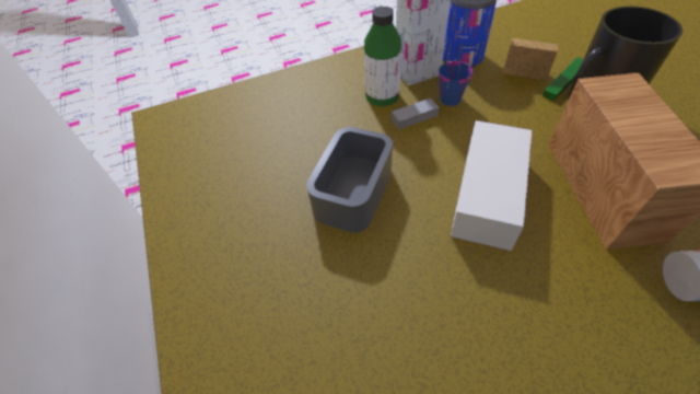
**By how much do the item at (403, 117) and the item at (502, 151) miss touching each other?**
79 millimeters.

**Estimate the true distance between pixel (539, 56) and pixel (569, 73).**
61 millimeters.

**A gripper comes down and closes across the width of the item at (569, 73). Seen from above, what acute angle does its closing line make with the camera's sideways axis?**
47°.

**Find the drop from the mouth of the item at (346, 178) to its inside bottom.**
46 millimeters.

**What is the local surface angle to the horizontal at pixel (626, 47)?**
90°.

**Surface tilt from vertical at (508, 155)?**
90°.

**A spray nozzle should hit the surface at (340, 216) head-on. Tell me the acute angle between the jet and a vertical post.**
90°.

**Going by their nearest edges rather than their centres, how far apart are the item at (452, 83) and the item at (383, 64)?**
57 millimeters.

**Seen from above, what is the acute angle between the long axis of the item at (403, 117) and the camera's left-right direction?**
24°.

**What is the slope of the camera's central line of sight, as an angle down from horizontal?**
52°.

